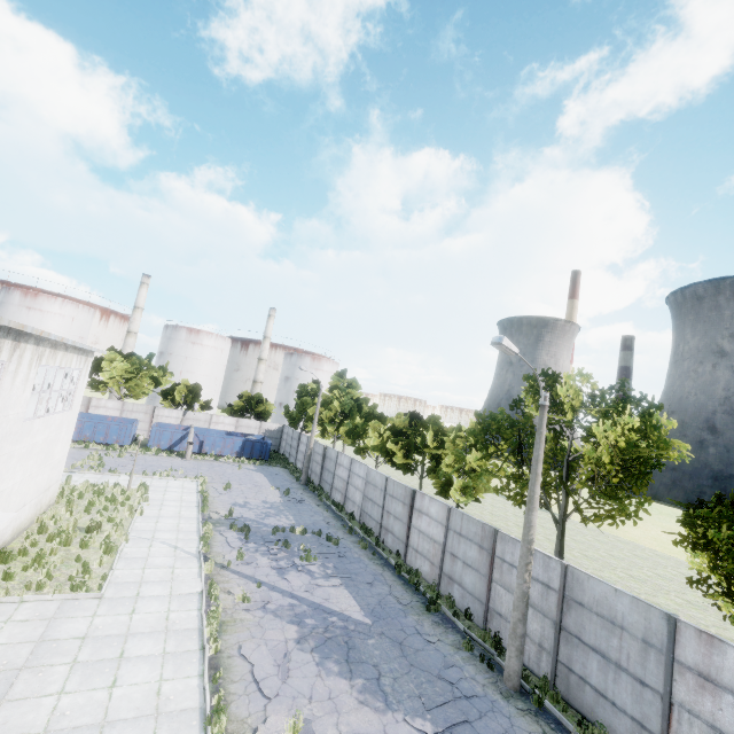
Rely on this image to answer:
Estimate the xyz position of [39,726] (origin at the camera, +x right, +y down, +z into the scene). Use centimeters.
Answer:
(-663, 728, 743)

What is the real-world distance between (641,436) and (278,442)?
4029cm

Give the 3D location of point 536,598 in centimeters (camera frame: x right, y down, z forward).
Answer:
(564, 770, 1223)

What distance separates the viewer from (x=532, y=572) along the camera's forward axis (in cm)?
1252

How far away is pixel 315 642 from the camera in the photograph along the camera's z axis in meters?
11.5

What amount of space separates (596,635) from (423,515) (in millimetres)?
8831

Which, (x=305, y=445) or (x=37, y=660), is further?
(x=305, y=445)

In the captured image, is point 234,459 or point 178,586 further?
point 234,459

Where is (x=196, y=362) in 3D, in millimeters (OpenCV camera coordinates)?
(-32890, -775, 70875)

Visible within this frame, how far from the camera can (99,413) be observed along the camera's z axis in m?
39.8

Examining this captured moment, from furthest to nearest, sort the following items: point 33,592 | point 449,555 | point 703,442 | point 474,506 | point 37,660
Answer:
point 703,442 → point 474,506 → point 449,555 → point 33,592 → point 37,660

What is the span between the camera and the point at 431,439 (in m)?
27.5

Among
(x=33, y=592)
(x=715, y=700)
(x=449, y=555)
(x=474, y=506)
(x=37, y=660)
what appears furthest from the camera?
(x=474, y=506)

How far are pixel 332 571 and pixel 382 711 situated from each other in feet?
24.6

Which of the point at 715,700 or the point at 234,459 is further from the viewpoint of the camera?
the point at 234,459

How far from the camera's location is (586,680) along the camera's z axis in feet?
34.2

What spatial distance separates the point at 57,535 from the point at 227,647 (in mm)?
9408

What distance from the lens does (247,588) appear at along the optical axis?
13922 mm

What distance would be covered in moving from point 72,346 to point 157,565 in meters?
10.00

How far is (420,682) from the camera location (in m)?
10.5

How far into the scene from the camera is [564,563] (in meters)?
11.5

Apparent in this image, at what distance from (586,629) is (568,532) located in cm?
2491

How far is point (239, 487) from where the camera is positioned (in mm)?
27797
